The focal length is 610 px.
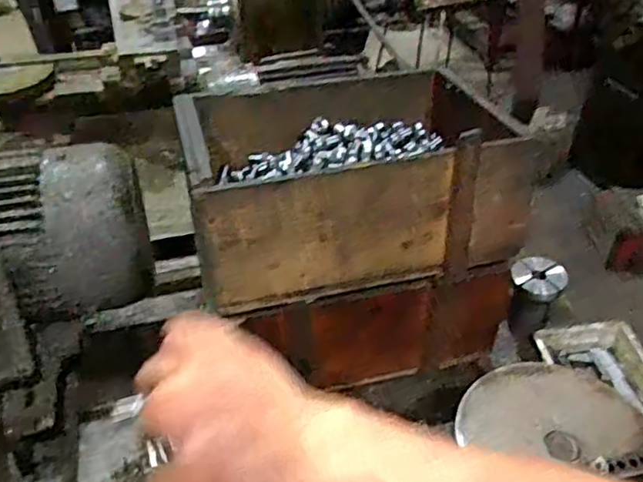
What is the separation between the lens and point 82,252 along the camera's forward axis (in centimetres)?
63.6

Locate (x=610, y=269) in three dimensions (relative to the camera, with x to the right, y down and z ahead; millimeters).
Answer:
(1075, 105, 2250)

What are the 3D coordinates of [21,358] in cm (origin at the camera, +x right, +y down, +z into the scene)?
(-30.1, 11.8, 61.8)

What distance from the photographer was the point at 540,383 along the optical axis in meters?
0.61

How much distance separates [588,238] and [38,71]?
1939mm

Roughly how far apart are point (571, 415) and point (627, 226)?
1757 millimetres

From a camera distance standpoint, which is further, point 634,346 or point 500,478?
point 634,346

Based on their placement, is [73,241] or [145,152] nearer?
[73,241]

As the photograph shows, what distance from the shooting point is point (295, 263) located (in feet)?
2.01

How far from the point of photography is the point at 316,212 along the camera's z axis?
1.957 feet

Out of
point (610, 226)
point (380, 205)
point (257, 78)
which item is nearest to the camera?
point (380, 205)

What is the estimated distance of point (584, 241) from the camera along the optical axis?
2.33 metres

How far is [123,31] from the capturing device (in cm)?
124.1

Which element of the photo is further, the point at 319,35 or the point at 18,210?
the point at 319,35

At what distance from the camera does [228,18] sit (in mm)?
1251

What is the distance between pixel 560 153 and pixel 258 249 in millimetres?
2174

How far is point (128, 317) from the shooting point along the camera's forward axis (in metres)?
0.87

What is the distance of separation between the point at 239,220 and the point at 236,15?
30.90 inches

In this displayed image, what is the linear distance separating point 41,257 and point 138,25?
2.518ft

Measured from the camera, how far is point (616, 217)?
216.0 centimetres

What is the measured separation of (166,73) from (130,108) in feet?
0.32

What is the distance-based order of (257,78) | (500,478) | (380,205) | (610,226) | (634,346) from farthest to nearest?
(610,226) > (257,78) > (634,346) > (380,205) > (500,478)

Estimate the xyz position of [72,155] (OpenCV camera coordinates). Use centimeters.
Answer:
(-27.4, -9.3, 67.5)
